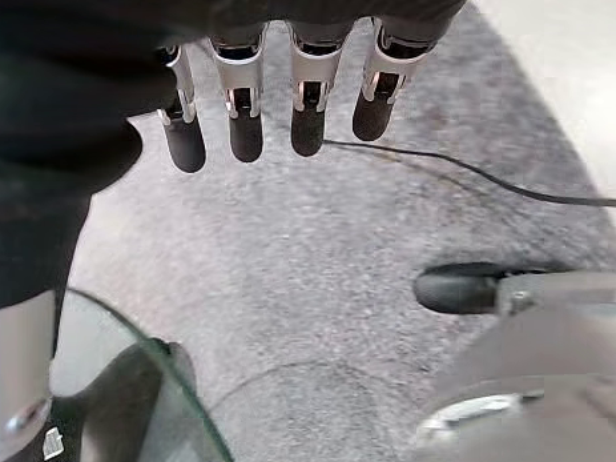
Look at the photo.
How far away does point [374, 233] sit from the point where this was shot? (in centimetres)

I'd say 65.9 centimetres.

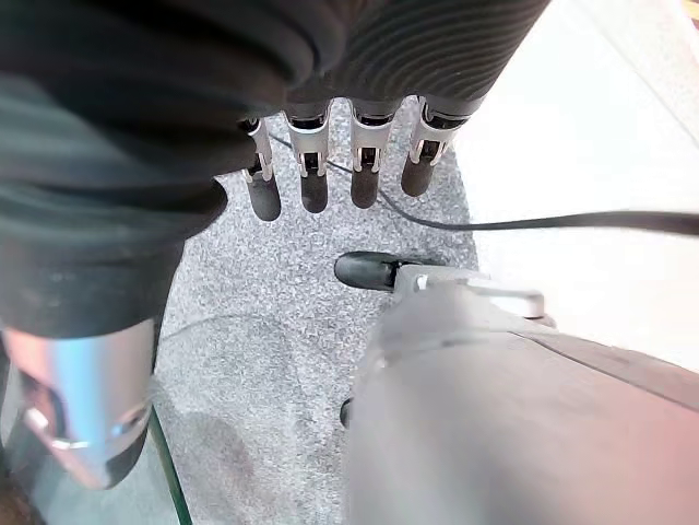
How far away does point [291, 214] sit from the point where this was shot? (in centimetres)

I'd say 64.7 centimetres.

